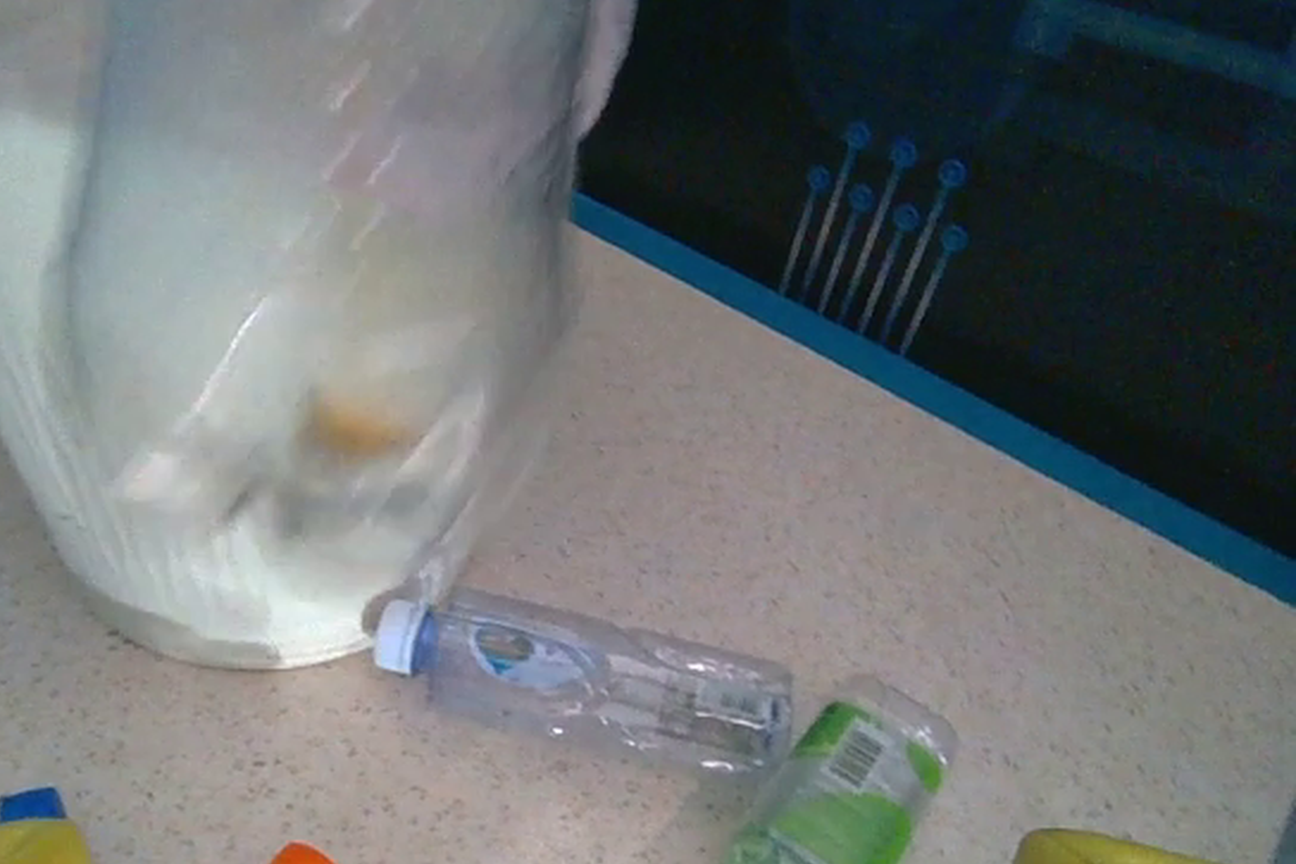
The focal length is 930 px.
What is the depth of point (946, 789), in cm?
42.1
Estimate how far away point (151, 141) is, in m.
0.24
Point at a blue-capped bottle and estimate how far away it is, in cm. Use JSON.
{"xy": [530, 667], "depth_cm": 39.2}
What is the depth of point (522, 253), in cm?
34.3
